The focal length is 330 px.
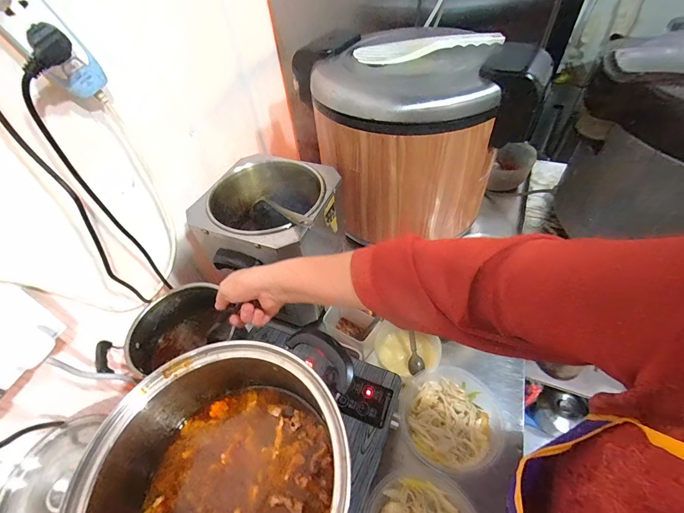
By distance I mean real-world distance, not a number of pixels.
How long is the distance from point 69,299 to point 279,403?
1.129 feet

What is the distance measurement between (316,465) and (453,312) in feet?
0.94

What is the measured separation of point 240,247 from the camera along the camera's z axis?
0.51 m

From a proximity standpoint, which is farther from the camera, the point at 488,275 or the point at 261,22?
the point at 261,22

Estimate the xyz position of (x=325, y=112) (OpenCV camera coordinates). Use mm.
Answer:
(-30, -261, 591)

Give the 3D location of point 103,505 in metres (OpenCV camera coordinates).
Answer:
(-0.291, 0.303, 0.396)

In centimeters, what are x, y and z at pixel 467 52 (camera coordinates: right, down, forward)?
(23.0, -37.6, 59.7)

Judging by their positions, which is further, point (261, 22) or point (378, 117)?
point (261, 22)

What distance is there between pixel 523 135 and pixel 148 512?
799 mm

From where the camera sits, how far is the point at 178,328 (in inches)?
24.63

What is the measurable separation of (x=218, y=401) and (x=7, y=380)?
239 millimetres

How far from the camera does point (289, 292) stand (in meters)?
0.39

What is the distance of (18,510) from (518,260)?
0.64 m

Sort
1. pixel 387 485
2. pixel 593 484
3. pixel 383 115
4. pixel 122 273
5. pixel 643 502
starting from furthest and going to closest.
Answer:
pixel 122 273 → pixel 383 115 → pixel 387 485 → pixel 593 484 → pixel 643 502

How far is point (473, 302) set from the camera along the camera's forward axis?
27.2 cm

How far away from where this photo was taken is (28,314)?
0.39 metres

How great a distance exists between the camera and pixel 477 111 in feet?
1.64

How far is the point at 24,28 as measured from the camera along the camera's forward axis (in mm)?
360

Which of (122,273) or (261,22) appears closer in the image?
(122,273)

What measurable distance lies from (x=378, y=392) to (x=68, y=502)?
1.235 ft

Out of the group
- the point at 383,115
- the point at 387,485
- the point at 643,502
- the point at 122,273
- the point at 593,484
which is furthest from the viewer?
the point at 122,273

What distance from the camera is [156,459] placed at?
0.44 meters

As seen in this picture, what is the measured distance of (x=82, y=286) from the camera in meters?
0.49
